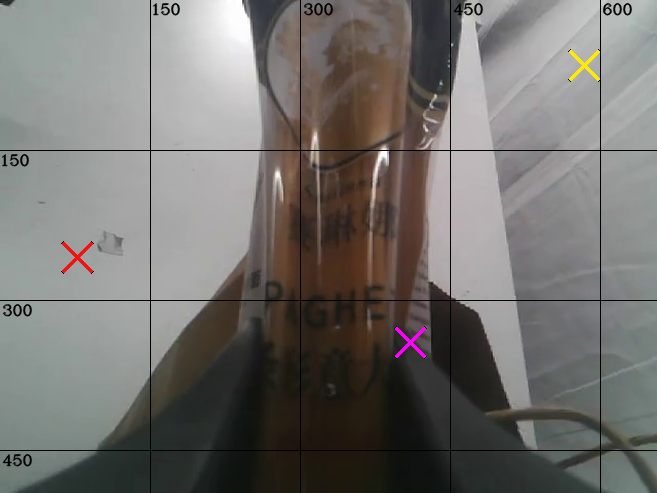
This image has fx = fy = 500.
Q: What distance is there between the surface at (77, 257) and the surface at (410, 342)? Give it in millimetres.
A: 403 mm
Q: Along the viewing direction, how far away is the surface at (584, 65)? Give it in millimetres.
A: 774 mm
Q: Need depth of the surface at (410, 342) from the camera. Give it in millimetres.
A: 106 mm
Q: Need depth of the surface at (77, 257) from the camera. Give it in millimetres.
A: 436 mm
